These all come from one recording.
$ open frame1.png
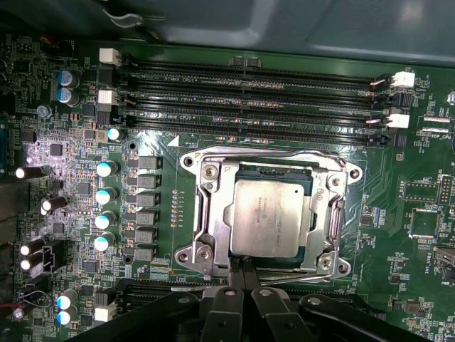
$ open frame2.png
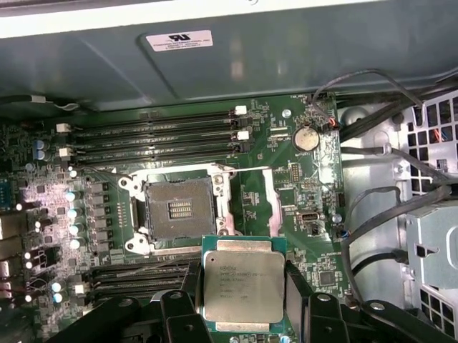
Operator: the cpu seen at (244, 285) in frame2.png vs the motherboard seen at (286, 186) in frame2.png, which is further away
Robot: The motherboard
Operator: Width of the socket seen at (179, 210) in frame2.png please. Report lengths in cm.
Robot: 5.9 centimeters
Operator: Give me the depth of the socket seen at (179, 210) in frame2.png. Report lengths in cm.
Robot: 24.6 centimeters
